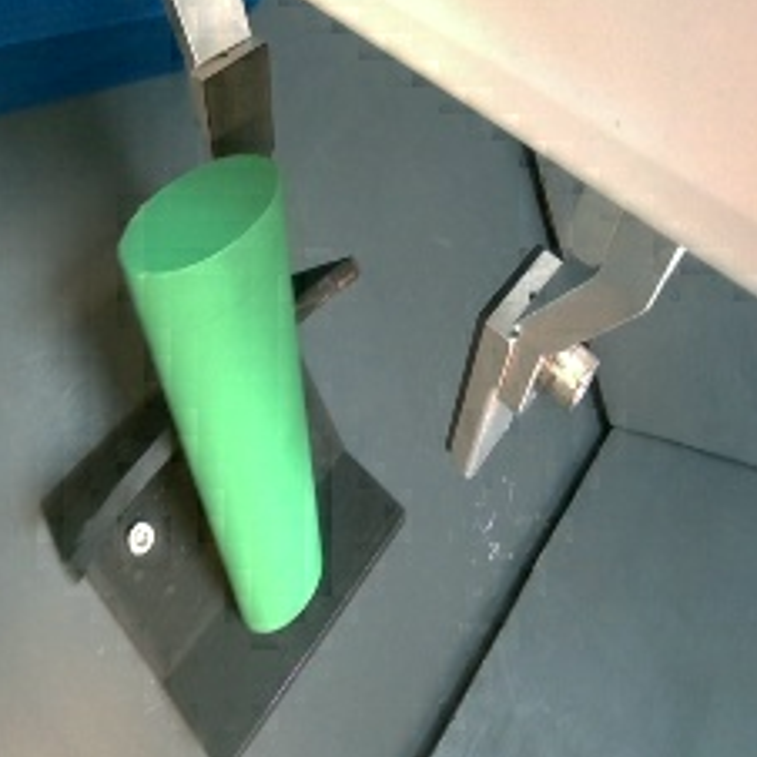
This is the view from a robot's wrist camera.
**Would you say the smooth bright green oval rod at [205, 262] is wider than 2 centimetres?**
Yes

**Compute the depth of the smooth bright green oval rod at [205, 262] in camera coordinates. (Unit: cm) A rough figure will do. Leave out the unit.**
12

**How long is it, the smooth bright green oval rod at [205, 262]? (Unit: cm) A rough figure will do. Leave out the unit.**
15

